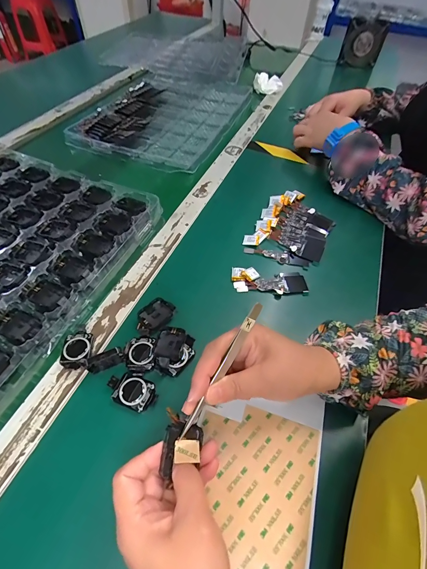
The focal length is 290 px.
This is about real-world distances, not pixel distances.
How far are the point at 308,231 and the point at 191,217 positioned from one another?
7.54 inches

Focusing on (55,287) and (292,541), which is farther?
(55,287)

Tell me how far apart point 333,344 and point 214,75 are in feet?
3.108

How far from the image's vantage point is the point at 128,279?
40.9 cm

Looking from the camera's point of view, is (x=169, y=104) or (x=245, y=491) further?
(x=169, y=104)

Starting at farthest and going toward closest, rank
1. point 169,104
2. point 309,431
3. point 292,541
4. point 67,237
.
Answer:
point 169,104 → point 67,237 → point 309,431 → point 292,541

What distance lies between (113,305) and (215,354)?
0.666 feet

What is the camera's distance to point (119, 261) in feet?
1.373

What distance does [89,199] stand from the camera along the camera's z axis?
467 mm

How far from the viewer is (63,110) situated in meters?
0.723

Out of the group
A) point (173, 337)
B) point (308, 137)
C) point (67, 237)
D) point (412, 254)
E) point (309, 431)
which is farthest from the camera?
point (412, 254)

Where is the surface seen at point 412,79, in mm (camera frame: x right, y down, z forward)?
(1271, -1307, 1846)

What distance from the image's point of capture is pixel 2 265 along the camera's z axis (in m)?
0.380

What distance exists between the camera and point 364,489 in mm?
220

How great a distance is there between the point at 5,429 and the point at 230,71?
1.082 m

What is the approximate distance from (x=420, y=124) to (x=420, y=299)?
416mm

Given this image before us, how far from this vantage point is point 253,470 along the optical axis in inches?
10.92

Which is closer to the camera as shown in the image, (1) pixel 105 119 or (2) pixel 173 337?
(2) pixel 173 337

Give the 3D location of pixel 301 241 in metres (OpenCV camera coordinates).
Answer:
(0.137, -0.066, 0.448)

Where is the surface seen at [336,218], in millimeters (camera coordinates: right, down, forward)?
(214, -115, 502)

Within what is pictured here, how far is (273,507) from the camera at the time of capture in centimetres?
26.1

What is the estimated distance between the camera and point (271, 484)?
10.70 inches

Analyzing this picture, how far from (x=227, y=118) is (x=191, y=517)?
80.0 centimetres
